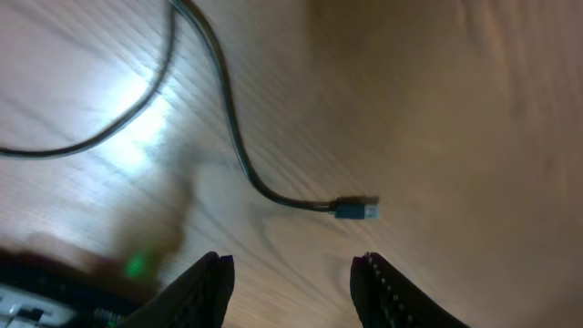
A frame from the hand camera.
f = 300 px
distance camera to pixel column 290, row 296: 13 in
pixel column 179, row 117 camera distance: 8 in
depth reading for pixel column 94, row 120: 8 in
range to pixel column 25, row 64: 7 in
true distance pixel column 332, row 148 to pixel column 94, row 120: 7 in
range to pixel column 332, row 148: 9 in
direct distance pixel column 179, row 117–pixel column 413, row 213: 9 in
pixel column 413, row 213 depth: 12 in
